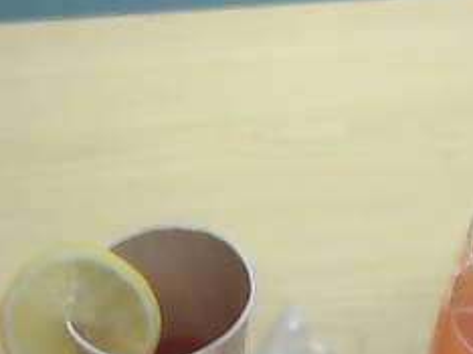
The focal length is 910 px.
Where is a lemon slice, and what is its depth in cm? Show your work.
Position in the image: (83, 288)
Opposite edges: (3, 346), (147, 282)
Span in the image = sqrt((147 - 3)^2 + (346 - 282)^2) = 158 px
True span ≈ 5.7 cm
Distance = focal length * true span / span in the image = 910 * 5.7 / 158 = 32.8 cm
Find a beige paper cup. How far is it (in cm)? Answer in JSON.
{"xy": [201, 278], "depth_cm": 39.5}
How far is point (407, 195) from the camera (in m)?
0.563
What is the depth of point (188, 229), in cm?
39.3
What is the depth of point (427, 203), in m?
0.557
